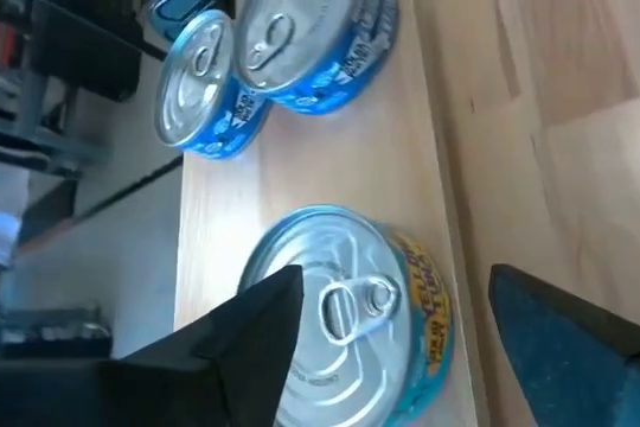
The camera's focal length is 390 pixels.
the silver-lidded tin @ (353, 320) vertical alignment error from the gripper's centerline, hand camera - down: 1.7 centimetres
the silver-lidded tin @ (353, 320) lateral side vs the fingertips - left
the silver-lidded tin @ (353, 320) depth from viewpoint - 12.2 centimetres
